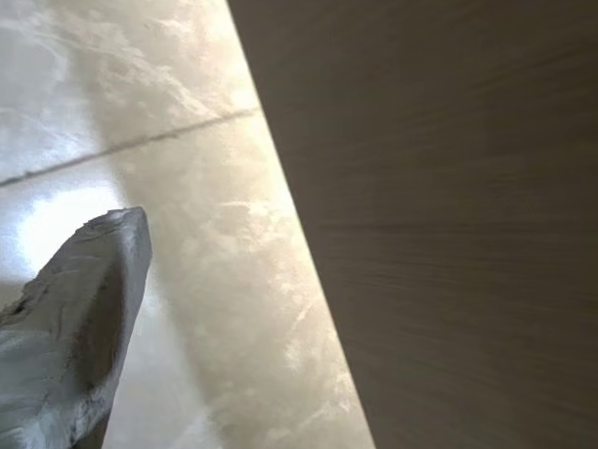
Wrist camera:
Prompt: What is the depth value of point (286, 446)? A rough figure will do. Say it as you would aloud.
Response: sixty-one centimetres

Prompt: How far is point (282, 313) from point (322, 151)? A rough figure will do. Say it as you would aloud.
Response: thirty centimetres

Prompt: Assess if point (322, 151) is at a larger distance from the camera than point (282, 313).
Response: no

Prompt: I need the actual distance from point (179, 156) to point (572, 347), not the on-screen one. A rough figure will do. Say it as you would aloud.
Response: forty-two centimetres

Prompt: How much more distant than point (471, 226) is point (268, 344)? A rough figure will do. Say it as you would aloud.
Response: thirty-five centimetres

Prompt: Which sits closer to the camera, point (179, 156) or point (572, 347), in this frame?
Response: point (572, 347)

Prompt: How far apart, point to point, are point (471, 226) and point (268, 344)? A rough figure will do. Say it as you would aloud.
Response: thirty-eight centimetres

